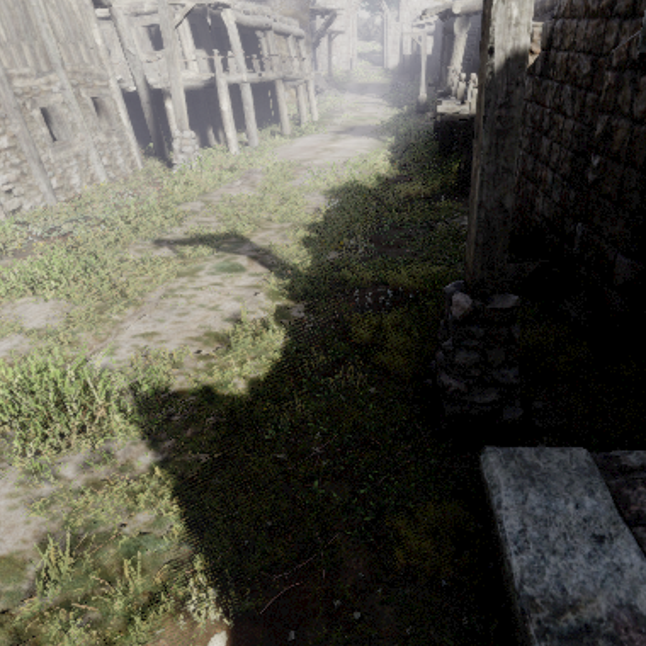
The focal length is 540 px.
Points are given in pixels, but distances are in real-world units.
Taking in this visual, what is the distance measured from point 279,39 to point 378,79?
17251 mm

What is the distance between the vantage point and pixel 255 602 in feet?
11.2

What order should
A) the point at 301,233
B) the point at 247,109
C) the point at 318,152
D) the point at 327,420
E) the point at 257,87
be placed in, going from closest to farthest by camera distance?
the point at 327,420, the point at 301,233, the point at 318,152, the point at 247,109, the point at 257,87

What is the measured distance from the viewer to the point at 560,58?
25.9 feet

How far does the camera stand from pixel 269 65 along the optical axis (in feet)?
81.7

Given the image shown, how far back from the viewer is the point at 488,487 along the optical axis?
10.9 ft

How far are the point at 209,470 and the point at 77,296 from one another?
3946 millimetres

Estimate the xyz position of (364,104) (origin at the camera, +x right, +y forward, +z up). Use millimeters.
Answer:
(3226, 39568, 15928)

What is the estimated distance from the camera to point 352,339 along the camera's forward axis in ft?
21.6

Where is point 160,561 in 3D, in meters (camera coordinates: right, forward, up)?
(-1.05, 3.69, -1.57)

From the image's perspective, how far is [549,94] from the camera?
27.4ft

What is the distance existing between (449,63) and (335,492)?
1801 cm

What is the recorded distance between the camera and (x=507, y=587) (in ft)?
9.25

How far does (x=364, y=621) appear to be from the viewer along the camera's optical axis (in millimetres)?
3306

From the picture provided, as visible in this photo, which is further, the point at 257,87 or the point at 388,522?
the point at 257,87

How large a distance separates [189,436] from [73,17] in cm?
1494

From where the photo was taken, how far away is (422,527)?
3655 mm

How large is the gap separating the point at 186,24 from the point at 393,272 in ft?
62.0

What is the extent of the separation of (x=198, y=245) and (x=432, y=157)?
11.0 meters

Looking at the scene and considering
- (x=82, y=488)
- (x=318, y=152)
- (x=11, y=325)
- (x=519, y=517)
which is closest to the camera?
(x=519, y=517)

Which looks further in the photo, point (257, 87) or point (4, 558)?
point (257, 87)

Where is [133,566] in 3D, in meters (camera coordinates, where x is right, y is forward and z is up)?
(-1.21, 3.65, -1.58)

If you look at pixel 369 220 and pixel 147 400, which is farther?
pixel 369 220
